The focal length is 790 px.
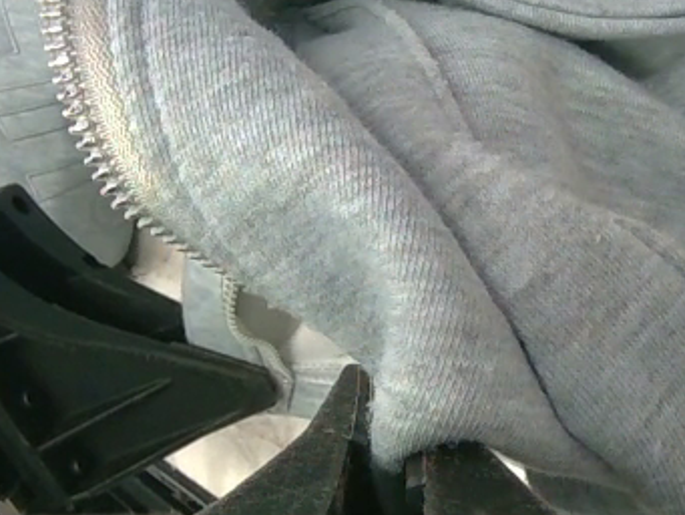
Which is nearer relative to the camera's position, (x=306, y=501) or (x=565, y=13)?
(x=306, y=501)

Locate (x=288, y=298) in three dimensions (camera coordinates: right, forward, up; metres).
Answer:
(-0.009, 0.136, -0.007)

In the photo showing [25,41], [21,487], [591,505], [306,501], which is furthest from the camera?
[25,41]

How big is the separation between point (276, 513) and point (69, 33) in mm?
95

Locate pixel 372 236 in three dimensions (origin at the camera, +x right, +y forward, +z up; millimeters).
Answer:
(5, 124, 3)

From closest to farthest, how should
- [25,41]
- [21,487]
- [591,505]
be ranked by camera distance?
1. [591,505]
2. [21,487]
3. [25,41]

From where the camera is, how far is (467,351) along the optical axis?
0.111 meters

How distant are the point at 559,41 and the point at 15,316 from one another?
18.3cm

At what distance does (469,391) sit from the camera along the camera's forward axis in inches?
4.21

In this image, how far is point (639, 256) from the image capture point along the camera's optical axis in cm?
12.9

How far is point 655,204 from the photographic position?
18.0 centimetres

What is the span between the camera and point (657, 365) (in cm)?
12.8

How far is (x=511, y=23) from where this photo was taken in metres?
0.184

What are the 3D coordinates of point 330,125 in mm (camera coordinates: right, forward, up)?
(-2, 130, 21)

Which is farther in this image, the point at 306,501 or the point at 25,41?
the point at 25,41

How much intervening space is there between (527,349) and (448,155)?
3.8 cm

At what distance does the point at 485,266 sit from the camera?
128 millimetres

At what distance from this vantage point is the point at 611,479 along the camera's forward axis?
0.423 ft

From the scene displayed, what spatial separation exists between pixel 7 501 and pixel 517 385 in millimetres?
212

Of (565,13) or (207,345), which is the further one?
(207,345)

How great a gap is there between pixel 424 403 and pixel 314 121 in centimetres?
5.1

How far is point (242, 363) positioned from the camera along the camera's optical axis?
0.271m
